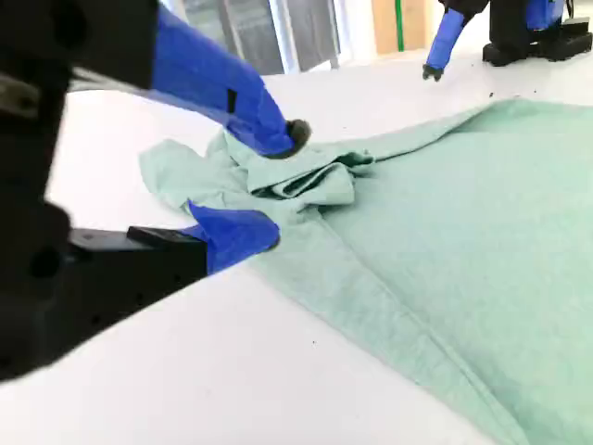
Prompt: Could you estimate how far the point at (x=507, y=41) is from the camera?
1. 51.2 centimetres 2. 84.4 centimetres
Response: 1

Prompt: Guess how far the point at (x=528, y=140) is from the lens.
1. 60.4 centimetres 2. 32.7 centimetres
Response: 2

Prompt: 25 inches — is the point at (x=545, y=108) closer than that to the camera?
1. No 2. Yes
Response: 2

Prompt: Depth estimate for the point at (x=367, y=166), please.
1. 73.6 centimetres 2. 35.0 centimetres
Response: 2

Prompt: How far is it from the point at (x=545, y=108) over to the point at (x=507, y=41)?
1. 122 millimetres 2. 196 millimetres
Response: 2

